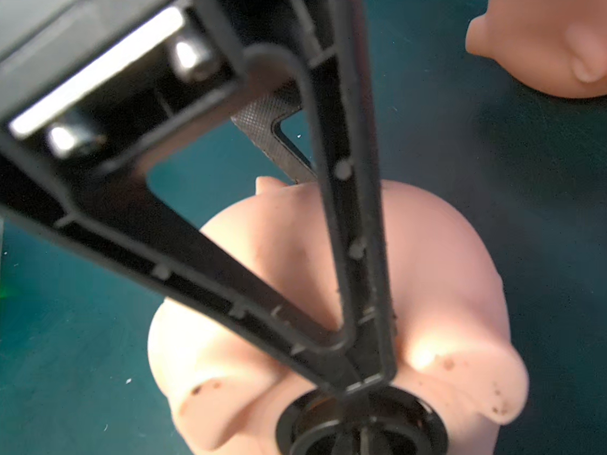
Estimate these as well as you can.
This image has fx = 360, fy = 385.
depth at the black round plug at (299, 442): 89mm
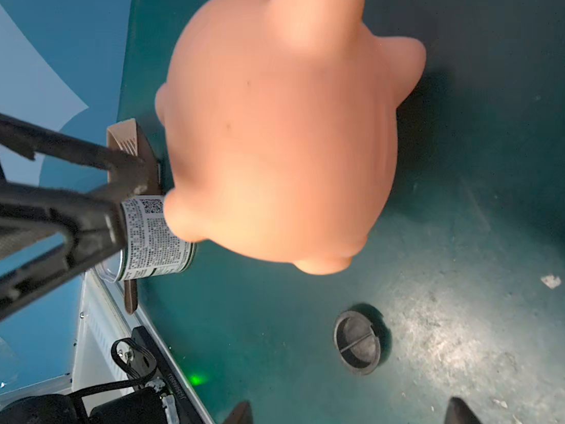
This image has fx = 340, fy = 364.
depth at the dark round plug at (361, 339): 198mm
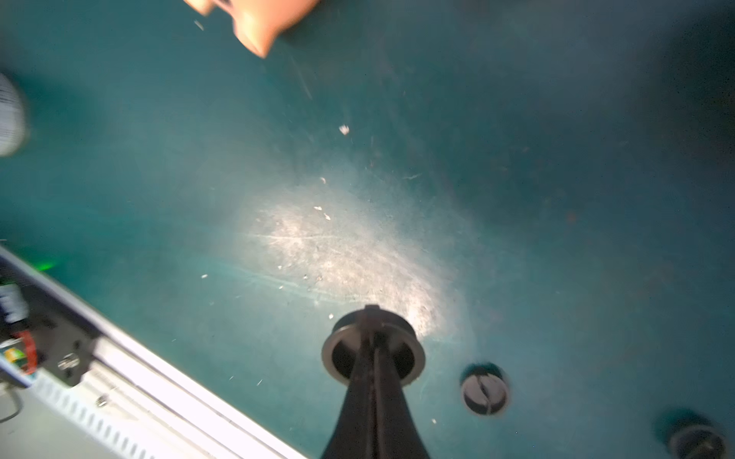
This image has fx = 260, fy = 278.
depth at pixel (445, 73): 177mm
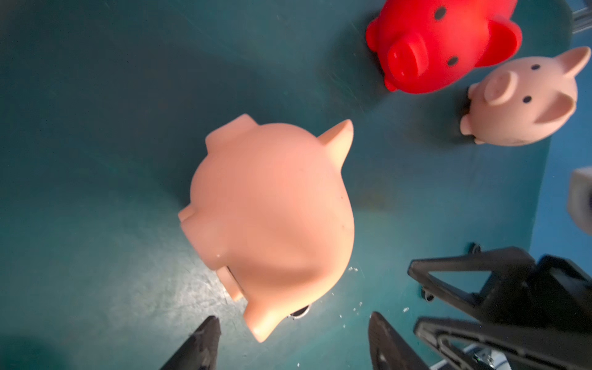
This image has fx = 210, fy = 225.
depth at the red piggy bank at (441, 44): 169mm
